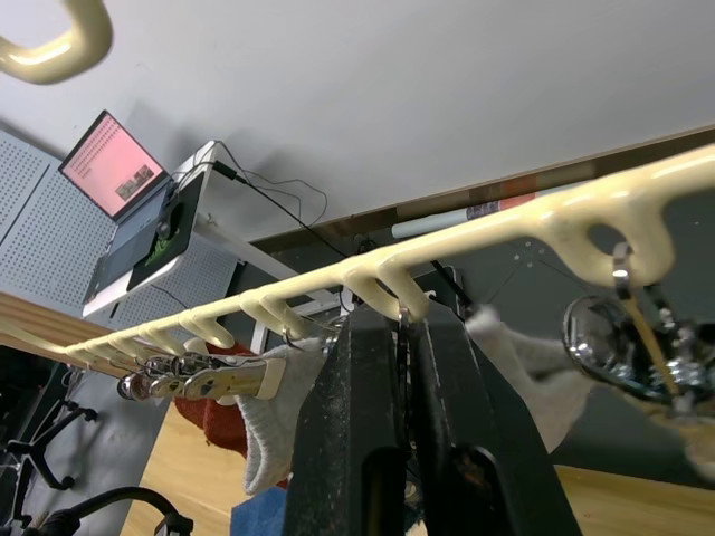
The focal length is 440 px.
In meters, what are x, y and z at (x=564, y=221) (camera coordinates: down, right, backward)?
(-0.007, 0.031, -0.066)

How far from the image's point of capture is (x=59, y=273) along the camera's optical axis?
142.2cm

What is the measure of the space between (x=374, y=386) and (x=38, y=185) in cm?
173.1

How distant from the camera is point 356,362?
0.233 feet

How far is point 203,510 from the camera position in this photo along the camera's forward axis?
477 mm

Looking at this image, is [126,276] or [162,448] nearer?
[162,448]

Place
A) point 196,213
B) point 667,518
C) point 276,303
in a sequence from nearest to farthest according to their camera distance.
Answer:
1. point 276,303
2. point 667,518
3. point 196,213

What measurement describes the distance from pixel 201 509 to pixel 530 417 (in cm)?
52.3

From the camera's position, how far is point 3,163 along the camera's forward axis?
53.20 inches

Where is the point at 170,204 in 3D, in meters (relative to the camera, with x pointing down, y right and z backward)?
(-0.150, -0.472, -1.089)

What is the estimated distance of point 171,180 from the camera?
1.162 metres

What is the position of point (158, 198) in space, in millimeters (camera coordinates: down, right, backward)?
(-179, -540, -1170)

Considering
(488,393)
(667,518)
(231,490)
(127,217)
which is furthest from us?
(127,217)

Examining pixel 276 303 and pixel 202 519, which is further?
pixel 202 519

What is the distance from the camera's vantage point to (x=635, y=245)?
0.216 feet

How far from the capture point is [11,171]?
1.364 metres

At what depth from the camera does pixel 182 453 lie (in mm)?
553

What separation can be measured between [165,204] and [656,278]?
1185 mm

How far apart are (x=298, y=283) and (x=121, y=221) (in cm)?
142.9

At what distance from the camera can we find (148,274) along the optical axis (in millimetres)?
1005

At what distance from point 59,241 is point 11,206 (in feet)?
0.544

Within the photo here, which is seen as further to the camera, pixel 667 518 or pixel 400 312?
pixel 667 518
